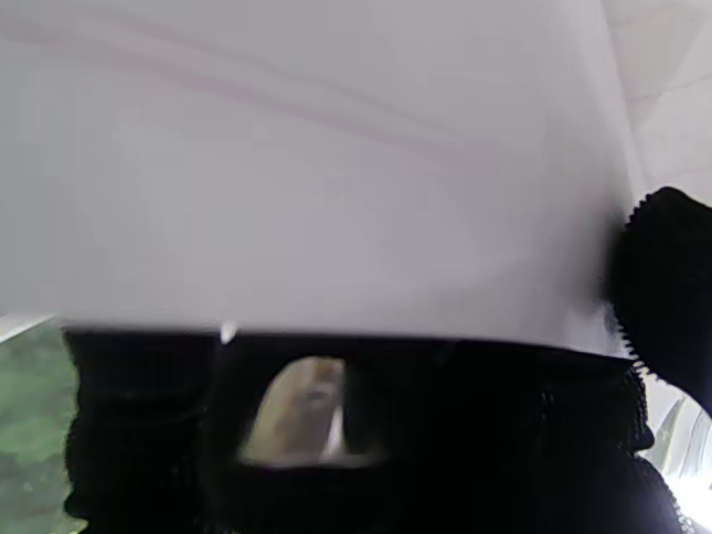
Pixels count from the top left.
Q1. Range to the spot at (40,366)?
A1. ~38.6 cm

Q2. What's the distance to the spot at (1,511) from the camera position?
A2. ~40.4 cm

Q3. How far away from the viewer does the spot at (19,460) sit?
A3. ~39.9 cm

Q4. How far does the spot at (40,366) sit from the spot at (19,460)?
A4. ~6.4 cm

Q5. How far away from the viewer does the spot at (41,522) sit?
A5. ~41.8 cm

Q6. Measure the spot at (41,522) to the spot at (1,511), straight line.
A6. ~2.6 cm

